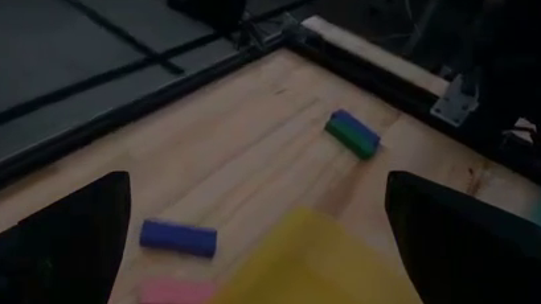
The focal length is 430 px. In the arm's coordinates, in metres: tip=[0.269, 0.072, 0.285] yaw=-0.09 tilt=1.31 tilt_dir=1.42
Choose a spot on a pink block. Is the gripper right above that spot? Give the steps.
Pink block: at (175, 298)
Spot straight below the gripper: below the picture
Error right in the picture ≈ 0.012 m
Error up in the picture ≈ 0.141 m
Picture right, in the arm's axes = (cos(yaw), sin(yaw)) = (cos(-0.09), sin(-0.09)) = (0.996, -0.090)
Picture up, in the arm's axes = (-sin(yaw), cos(yaw)) = (0.090, 0.996)
Move = error right × picture right + error up × picture up = 0.012 × (0.996, -0.090) + 0.141 × (0.090, 0.996) = (0.025, 0.139) m
New position = tip + move = (0.269, 0.072) + (0.025, 0.139) = (0.294, 0.211) m
Distance to move = √(0.025² + 0.139²) = 0.141 m
Lined up (within 0.02 m)? 0.141 ≥ 0.02, so no
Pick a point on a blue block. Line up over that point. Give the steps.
Blue block: at (179, 238)
Spot straight below the gripper: below the picture
Error right in the picture ≈ 0.010 m
Error up in the picture ≈ 0.202 m
Picture right, in the arm's axes = (cos(yaw), sin(yaw)) = (cos(-0.09), sin(-0.09)) = (0.996, -0.090)
Picture up, in the arm's axes = (-sin(yaw), cos(yaw)) = (0.090, 0.996)
Move = error right × picture right + error up × picture up = 0.010 × (0.996, -0.090) + 0.202 × (0.090, 0.996) = (0.028, 0.200) m
New position = tip + move = (0.269, 0.072) + (0.028, 0.200) = (0.297, 0.272) m
Distance to move = √(0.028² + 0.200²) = 0.202 m
Already lined up (within 0.02 m)? 0.202 ≥ 0.02, so no
